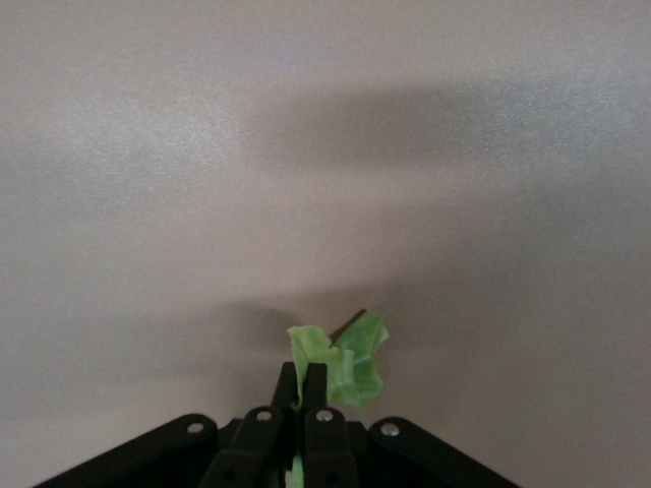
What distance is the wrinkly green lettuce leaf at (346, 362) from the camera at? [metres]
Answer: Approximately 0.17 metres.
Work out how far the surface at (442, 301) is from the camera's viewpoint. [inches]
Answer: It's about 8 inches away.
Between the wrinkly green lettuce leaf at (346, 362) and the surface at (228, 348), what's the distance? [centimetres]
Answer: Around 7 centimetres.
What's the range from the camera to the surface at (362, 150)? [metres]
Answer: 0.18 metres or so.
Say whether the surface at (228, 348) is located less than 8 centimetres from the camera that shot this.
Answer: Nope
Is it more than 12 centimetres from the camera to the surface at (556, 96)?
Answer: Yep
